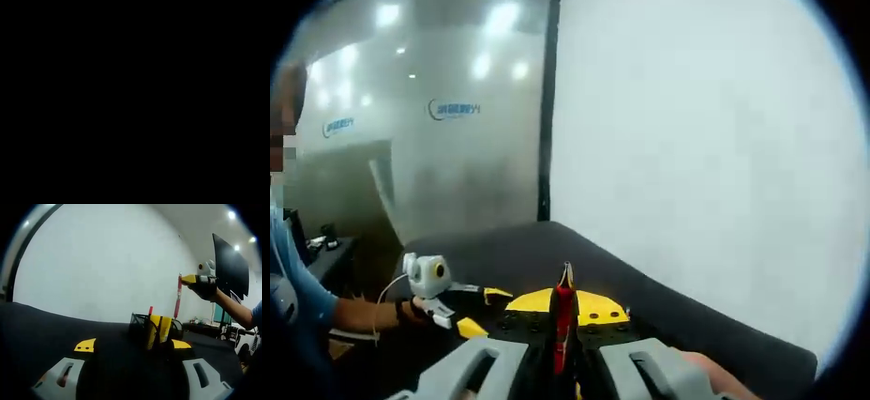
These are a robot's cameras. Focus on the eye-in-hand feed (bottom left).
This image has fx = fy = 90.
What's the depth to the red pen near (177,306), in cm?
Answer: Approximately 22.0 centimetres.
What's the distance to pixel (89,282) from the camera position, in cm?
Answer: Approximately 42.4 centimetres.
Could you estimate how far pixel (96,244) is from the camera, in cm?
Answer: Approximately 41.0 centimetres.
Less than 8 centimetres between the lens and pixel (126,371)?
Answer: No.
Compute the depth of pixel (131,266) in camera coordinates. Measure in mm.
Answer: Approximately 573 millimetres.
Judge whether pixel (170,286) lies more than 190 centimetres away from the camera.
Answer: No.
